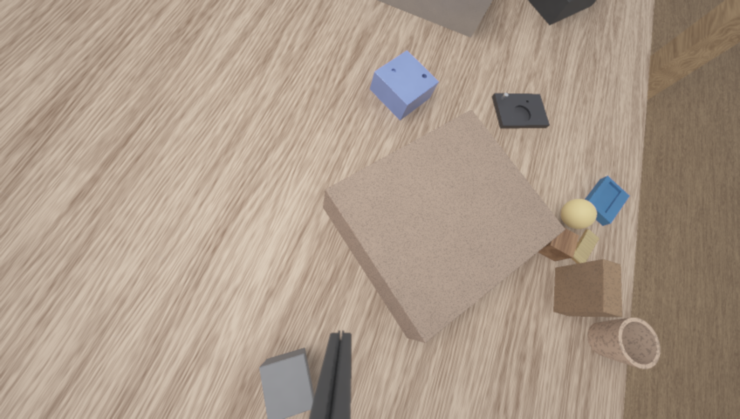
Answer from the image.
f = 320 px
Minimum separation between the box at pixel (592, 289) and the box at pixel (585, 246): 2 cm
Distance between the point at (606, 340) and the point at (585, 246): 13 cm
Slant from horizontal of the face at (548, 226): 0 deg
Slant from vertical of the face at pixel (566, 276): 0 deg
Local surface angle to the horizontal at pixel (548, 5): 90 deg
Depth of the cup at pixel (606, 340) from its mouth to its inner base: 5 cm
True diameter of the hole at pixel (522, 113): 3 cm
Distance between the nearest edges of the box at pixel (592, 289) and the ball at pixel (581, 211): 6 cm
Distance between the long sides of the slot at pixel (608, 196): 2 cm
